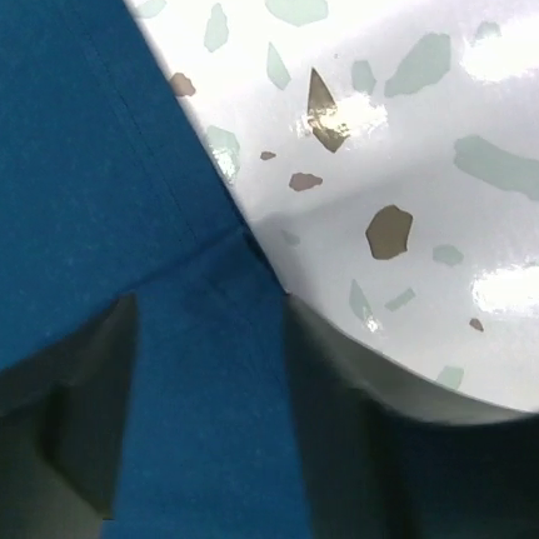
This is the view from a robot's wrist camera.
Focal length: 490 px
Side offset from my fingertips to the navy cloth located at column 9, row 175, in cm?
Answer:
8.8 centimeters left
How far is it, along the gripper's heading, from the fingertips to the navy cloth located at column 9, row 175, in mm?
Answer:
roughly 79 millimeters
